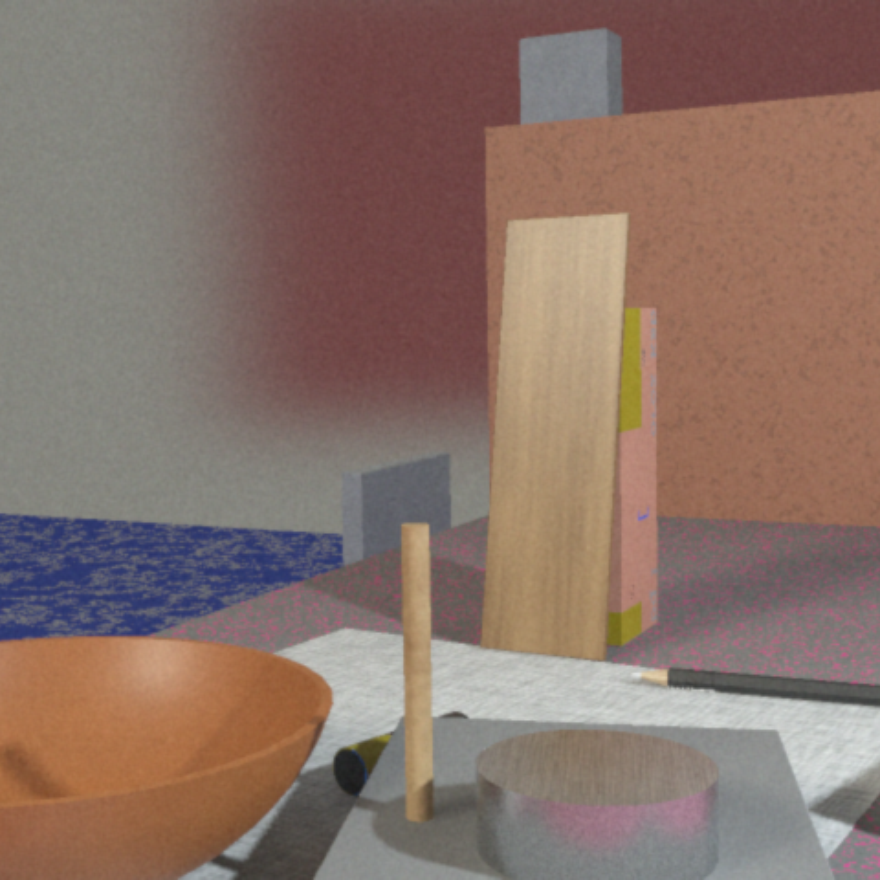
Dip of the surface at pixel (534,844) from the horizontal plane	90 degrees
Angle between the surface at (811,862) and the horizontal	0 degrees
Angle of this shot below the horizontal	5 degrees
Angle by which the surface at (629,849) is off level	90 degrees
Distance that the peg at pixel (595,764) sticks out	2 cm
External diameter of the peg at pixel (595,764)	5 cm
